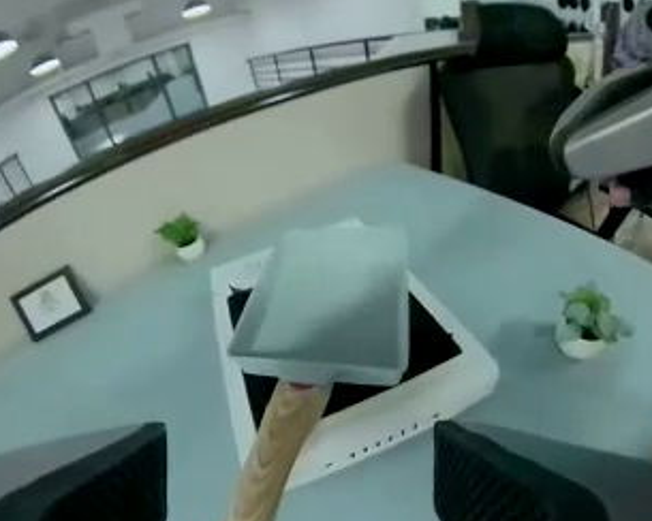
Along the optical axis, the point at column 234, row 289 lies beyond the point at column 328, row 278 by 6.4 cm.
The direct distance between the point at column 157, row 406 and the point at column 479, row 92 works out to 104.2 cm.
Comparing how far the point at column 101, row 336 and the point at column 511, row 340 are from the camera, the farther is the point at column 101, row 336.
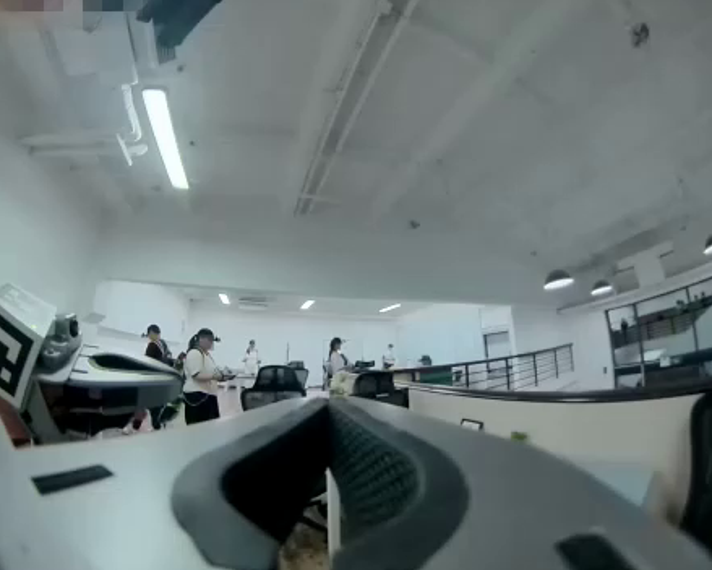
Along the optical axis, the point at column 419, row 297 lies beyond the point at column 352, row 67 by 254.7 cm.
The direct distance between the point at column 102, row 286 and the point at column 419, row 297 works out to 502.7 cm.
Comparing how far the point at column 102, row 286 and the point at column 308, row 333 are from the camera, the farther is the point at column 308, row 333.
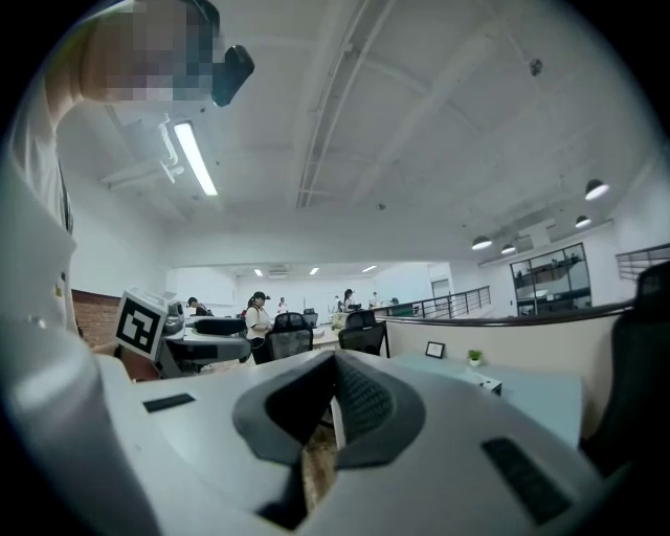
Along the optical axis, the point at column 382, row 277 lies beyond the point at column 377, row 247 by 185.7 cm.
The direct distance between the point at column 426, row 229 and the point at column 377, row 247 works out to 177.9 cm.
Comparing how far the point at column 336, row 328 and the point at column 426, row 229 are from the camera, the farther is the point at column 426, row 229.
